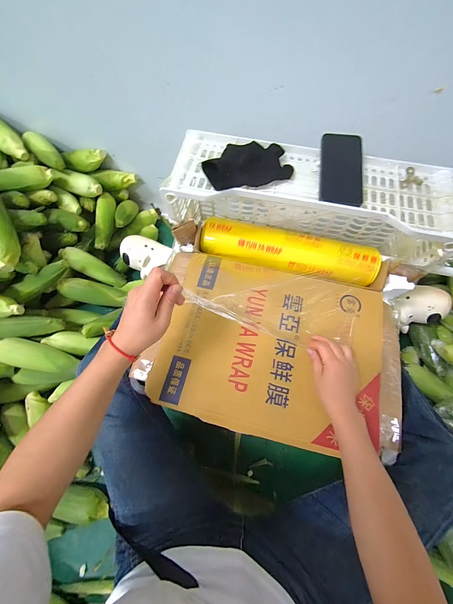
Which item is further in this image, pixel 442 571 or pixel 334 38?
pixel 334 38

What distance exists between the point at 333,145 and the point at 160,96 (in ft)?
3.514

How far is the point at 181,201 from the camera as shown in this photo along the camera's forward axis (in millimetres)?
498

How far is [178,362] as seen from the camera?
17.32 inches

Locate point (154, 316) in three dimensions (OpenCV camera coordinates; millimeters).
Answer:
(-93, 19, 295)

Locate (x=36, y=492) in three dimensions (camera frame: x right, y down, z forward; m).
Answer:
(-0.205, 0.205, 0.247)

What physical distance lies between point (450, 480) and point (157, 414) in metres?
0.508

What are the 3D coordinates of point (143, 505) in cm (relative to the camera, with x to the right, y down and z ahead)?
(-14.4, 35.3, 39.7)

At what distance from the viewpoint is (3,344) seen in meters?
0.598

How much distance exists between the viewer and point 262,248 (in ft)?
1.786

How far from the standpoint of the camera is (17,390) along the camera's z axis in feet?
2.129

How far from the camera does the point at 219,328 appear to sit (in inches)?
18.45

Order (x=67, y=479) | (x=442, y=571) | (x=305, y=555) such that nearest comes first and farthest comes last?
(x=67, y=479), (x=305, y=555), (x=442, y=571)

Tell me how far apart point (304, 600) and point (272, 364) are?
0.343 metres

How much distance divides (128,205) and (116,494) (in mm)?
821

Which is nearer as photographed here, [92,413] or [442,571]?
[92,413]

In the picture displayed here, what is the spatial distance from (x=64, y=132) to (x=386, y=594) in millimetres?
1516

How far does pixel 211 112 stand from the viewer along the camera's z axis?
1.122 meters

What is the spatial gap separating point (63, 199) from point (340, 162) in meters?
0.816

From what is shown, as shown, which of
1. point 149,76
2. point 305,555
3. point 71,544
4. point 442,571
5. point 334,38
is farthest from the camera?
point 149,76

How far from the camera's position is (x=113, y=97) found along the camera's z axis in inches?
40.01

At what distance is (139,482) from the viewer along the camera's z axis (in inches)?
16.05

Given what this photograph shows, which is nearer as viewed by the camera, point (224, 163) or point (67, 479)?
point (67, 479)
